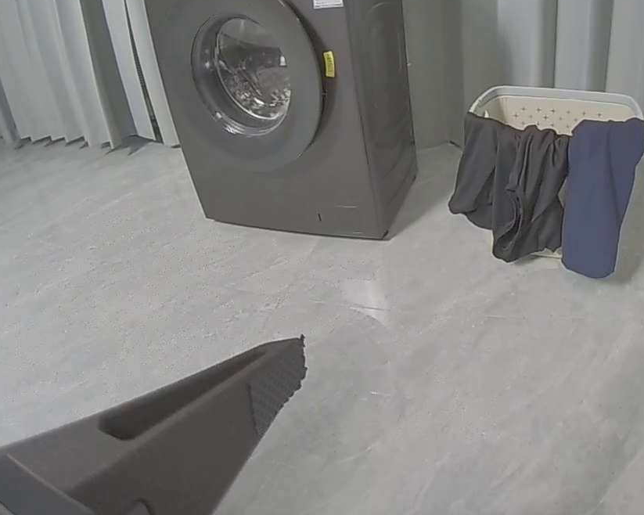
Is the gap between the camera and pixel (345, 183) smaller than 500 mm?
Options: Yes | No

No

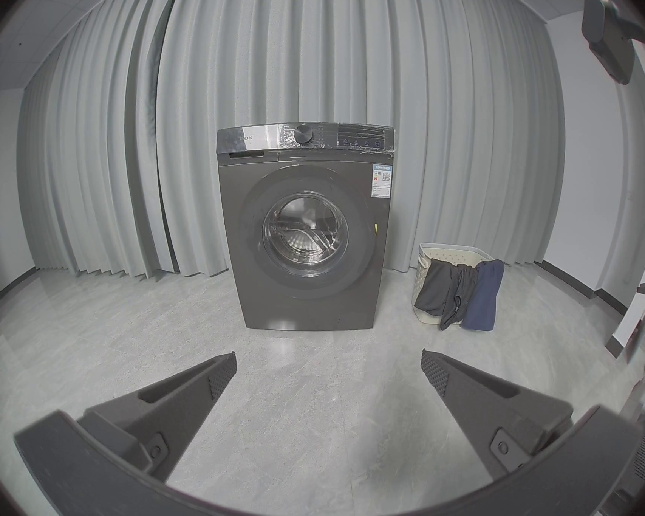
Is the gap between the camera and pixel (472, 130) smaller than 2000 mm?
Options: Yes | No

Yes

